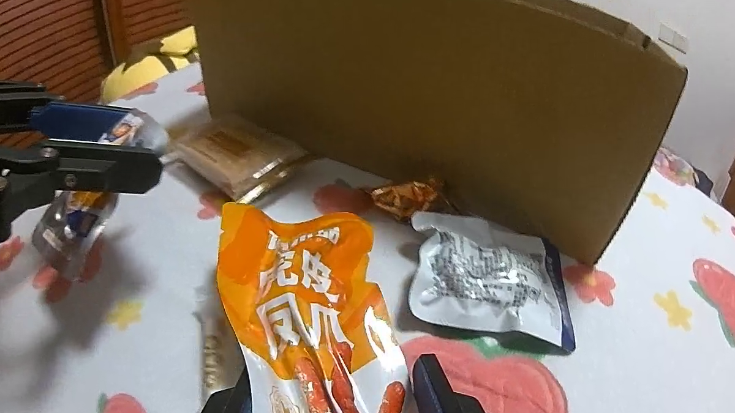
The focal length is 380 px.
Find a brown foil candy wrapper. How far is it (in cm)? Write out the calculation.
Pixel: (402, 199)
Endpoints: (378, 207), (443, 191)
Size in the image = √((443 − 378)² + (207 − 191)²) = 67 px
Physical size ≈ 3.6 cm
Distance = focal length × physical size / size in the image = 380 × 3.6 / 67 = 20.4 cm
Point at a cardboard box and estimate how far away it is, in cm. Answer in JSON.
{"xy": [535, 100], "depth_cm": 14.2}
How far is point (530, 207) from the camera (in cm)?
18.2
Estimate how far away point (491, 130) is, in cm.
16.6
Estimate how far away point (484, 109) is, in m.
0.161
